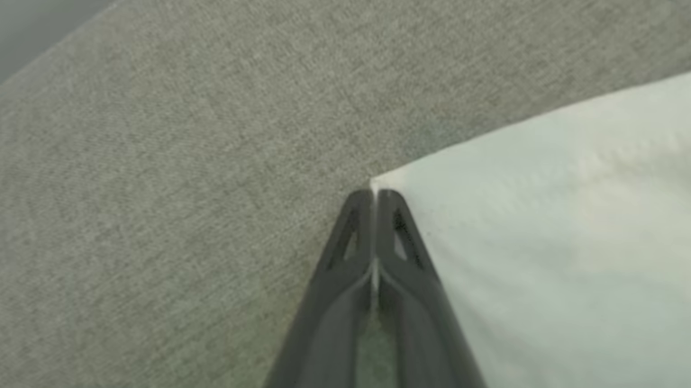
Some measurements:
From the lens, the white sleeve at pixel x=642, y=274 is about 8.3 cm away.
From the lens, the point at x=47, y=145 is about 11.5 cm away.
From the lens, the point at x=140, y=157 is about 10.9 cm away.
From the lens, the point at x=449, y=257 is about 9.1 cm away.
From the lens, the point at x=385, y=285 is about 7.9 cm away.
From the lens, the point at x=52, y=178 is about 11.2 cm away.
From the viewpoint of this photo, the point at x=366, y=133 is 9.9 cm away.
